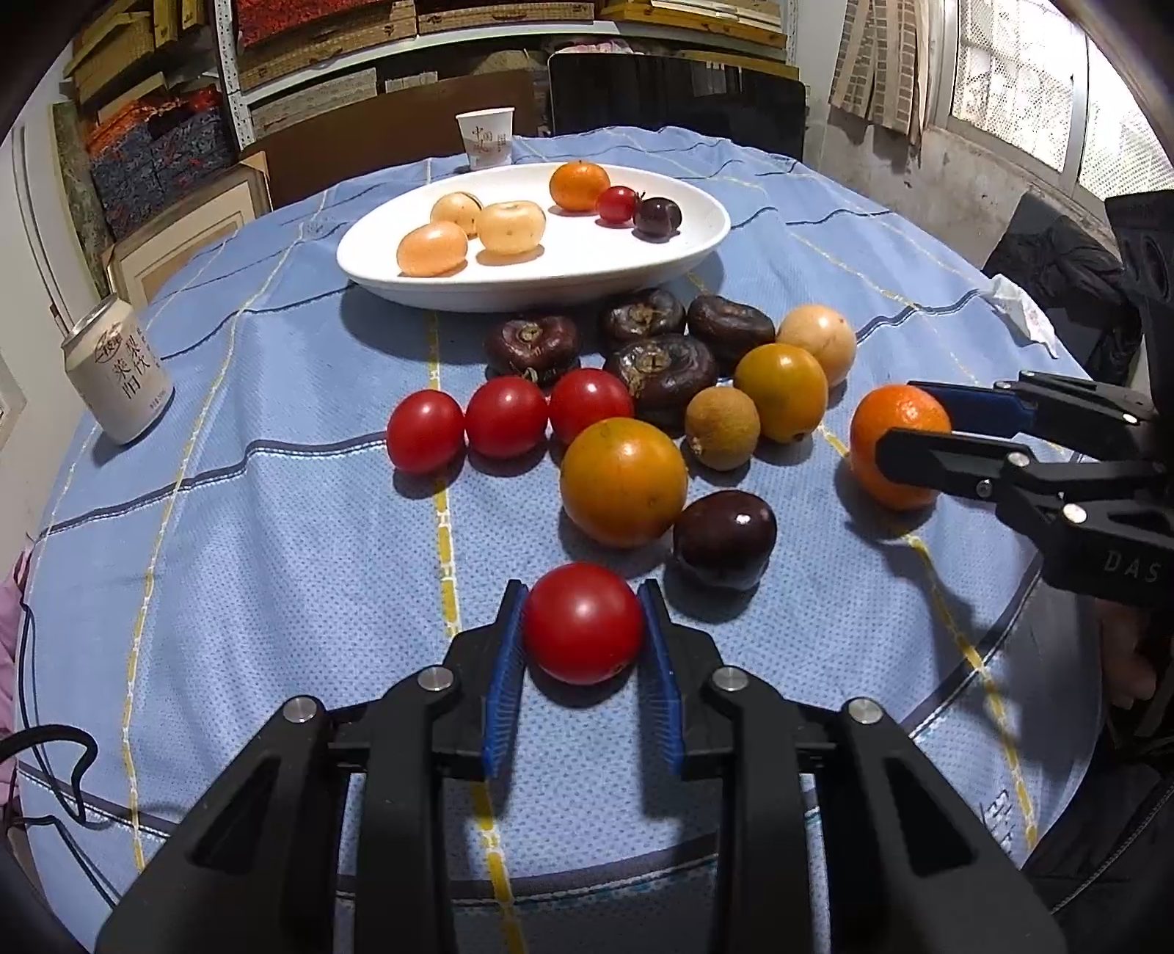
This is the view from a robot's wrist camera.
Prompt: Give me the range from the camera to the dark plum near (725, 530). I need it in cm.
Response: 11.3 centimetres.

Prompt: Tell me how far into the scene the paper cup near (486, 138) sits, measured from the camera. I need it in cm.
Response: About 42.1 centimetres from the camera.

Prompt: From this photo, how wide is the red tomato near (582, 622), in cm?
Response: About 2.9 centimetres, judging by the image.

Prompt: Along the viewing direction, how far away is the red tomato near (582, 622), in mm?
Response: Roughly 100 millimetres.

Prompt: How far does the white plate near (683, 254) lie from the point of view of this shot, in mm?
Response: About 194 millimetres.

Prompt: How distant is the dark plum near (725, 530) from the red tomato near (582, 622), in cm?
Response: Around 4.4 centimetres, point to point.

